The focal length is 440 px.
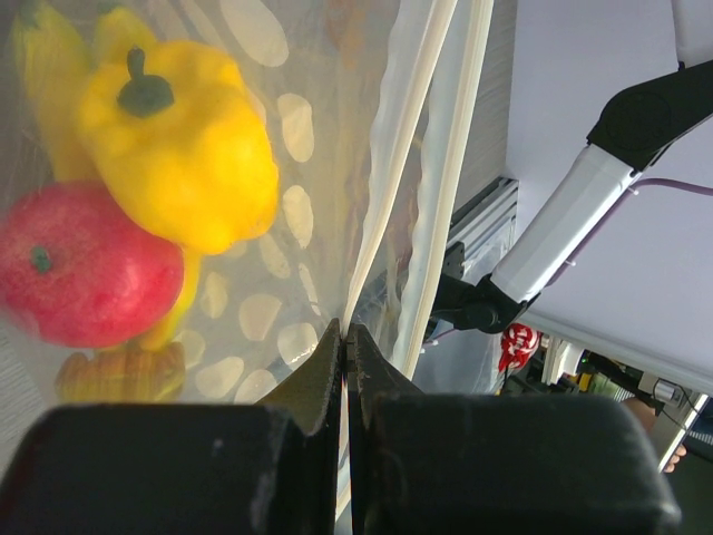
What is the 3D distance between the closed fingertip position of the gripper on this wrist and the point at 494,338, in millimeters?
882

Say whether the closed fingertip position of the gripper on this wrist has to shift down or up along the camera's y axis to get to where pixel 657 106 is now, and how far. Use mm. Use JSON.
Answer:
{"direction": "up", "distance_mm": 161}

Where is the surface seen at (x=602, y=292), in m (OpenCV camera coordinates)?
(0.452, 0.041, 0.802)

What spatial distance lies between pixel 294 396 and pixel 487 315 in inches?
19.53

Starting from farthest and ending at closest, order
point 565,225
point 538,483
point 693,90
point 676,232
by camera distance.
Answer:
1. point 676,232
2. point 565,225
3. point 693,90
4. point 538,483

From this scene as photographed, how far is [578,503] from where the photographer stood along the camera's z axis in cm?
2.9

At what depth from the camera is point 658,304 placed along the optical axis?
74.4cm

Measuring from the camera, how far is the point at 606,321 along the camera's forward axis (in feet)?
2.714

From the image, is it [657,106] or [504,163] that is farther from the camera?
[504,163]

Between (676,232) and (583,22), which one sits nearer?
(583,22)

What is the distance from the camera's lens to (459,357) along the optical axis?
2.750 ft

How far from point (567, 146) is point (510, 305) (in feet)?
1.099

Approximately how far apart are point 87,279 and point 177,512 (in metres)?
0.208

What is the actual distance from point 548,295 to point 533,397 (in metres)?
0.929

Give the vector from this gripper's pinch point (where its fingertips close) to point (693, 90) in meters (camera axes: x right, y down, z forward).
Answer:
(0.283, -0.167, 0.211)

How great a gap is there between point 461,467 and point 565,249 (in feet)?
1.641

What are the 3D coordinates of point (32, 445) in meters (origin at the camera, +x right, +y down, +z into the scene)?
(-0.024, 0.013, 0.031)

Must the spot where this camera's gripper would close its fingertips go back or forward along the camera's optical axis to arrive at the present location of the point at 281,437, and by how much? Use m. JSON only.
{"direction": "back", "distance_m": 0.113}

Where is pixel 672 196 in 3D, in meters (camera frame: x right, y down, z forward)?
(0.471, -0.110, 0.647)

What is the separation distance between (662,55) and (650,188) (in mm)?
190

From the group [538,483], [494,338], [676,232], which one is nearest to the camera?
[538,483]

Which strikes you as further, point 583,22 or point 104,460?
point 583,22

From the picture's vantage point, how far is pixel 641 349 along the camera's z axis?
0.809 metres

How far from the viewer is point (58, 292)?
199mm

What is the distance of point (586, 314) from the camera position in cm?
84.8

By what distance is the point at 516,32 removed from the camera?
641mm

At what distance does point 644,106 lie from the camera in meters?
0.384
